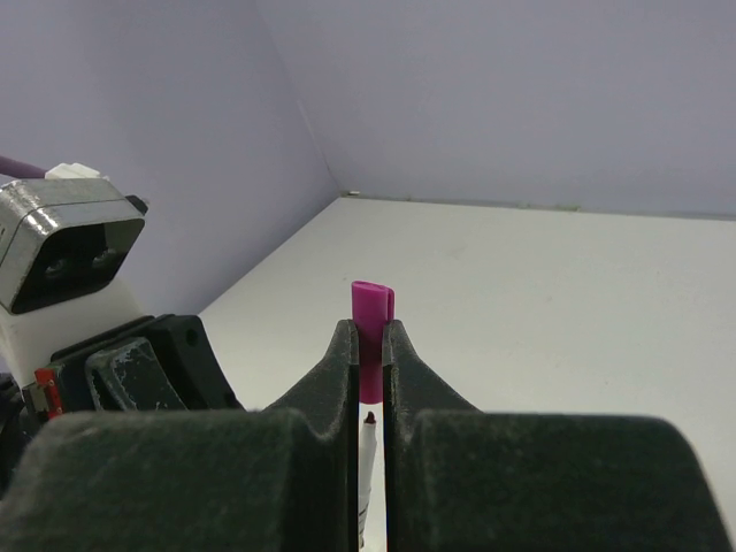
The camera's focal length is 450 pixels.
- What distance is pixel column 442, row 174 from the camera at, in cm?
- ~78.5 centimeters.
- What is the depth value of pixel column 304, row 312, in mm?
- ~667 millimeters.
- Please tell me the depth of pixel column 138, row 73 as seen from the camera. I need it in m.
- ~0.688 meters.
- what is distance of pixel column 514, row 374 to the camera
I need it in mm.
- ~445 millimeters.
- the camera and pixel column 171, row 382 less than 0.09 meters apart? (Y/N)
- N.
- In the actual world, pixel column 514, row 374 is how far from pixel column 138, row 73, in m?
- ~0.694 meters.
